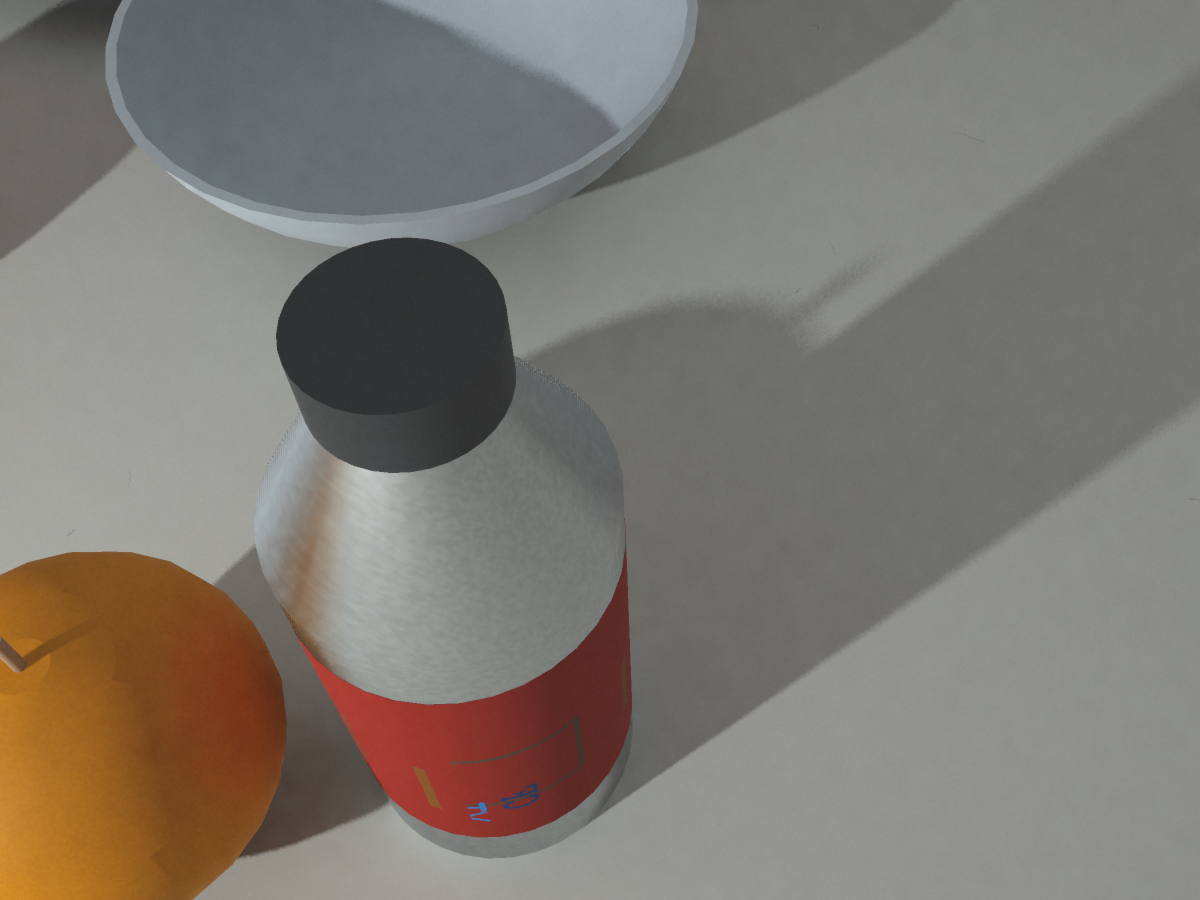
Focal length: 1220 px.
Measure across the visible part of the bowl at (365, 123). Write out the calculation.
Physical size ≈ 14.1 cm
Opposite edges: (123, 123), (650, 123)
Size in pixels = 650 − 123 = 527 px
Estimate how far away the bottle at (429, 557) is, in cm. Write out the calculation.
Physical size ≈ 5.6 cm
Opposite edges: (295, 632), (617, 454)
Size in pixels = √((617 − 295)² + (632 − 454)²) = 368 px
Depth = focal length × physical size / size in pixels = 1220 × 5.6 / 368 = 18.6 cm
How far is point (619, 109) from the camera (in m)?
0.36
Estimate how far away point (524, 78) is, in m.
0.39
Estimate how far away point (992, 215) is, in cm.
35.7
